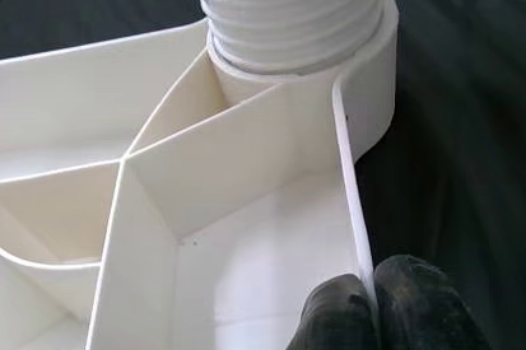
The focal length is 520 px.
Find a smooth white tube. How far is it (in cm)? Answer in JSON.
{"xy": [270, 26], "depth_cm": 14.1}
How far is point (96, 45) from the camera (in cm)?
19.5
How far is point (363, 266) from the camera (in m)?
0.096
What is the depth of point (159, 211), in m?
0.165
